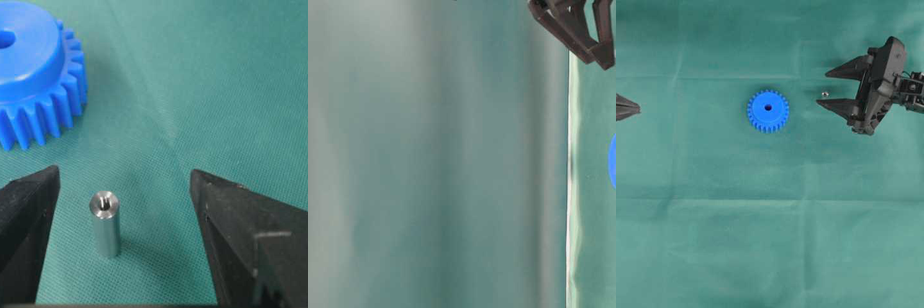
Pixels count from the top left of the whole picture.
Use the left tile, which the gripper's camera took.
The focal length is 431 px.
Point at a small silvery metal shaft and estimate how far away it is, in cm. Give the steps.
Pixel: (105, 224)
Opposite edges: (93, 224), (119, 224)
Span in the image = 119 - 93 = 26 px
Real span: about 1.1 cm
Depth = focal length * real span / span in the image = 431 * 1.1 / 26 = 18.2 cm
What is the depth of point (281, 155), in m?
0.233
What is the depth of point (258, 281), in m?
0.098
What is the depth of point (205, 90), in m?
0.257
